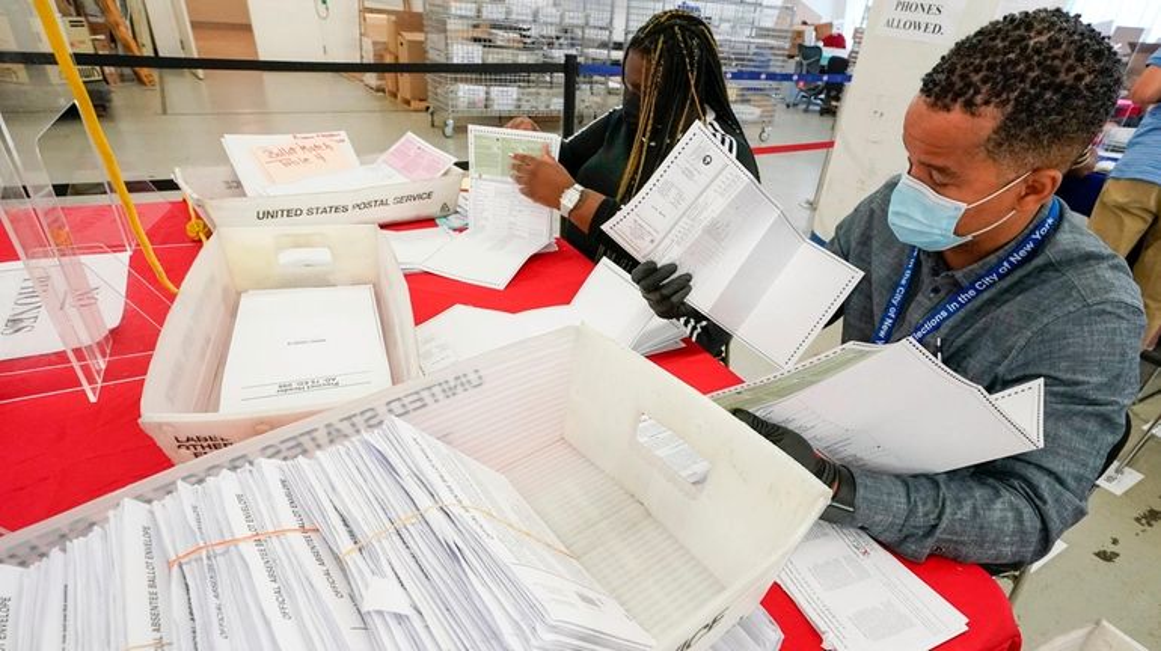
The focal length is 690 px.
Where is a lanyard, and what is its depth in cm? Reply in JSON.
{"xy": [971, 288], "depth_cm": 67.6}
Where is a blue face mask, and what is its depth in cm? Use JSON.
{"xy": [934, 214], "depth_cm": 66.7}
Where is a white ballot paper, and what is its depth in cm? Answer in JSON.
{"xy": [894, 409], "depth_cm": 54.2}
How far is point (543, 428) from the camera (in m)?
0.563
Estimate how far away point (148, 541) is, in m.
0.387
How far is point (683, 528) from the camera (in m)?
0.496
